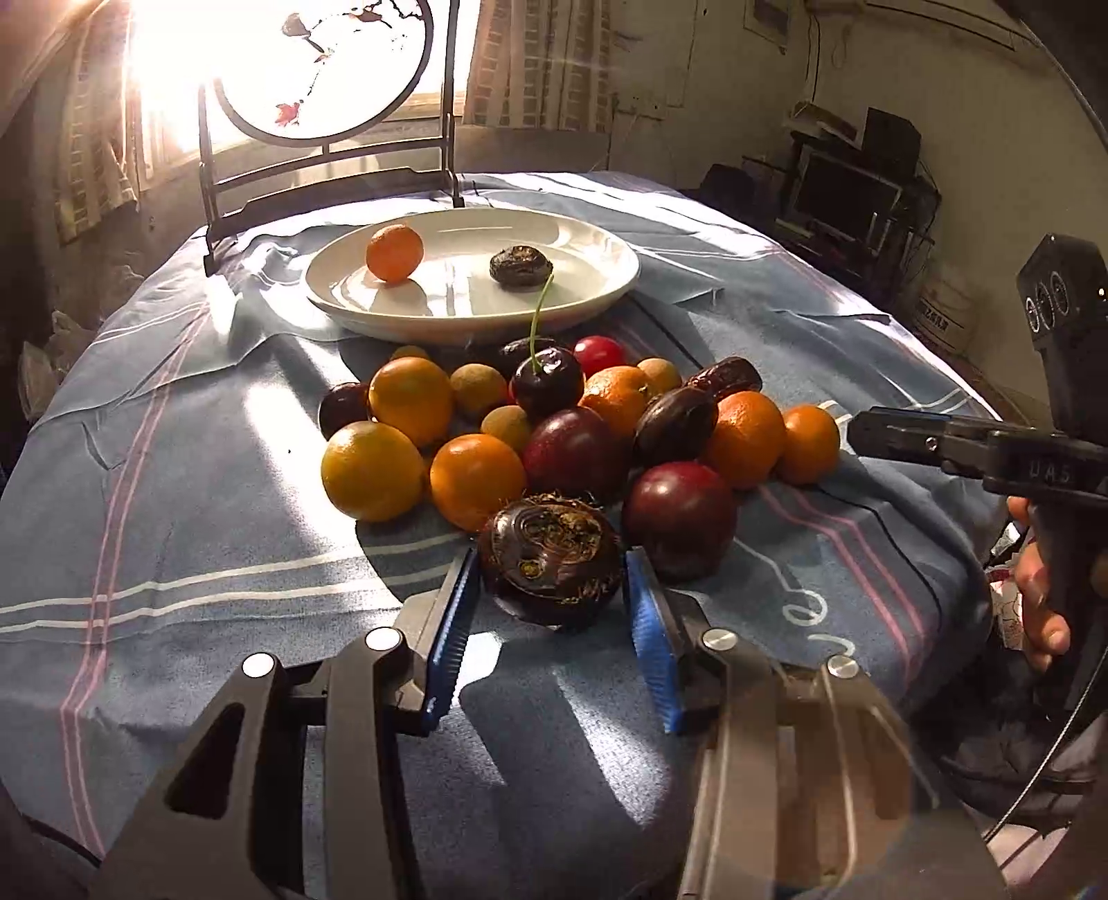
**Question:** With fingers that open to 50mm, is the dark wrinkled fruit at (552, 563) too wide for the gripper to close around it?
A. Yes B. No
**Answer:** B.

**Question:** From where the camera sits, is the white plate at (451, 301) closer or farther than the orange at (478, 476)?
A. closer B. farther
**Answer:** B.

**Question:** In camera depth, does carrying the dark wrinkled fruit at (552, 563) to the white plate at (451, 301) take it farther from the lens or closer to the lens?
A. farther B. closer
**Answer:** A.

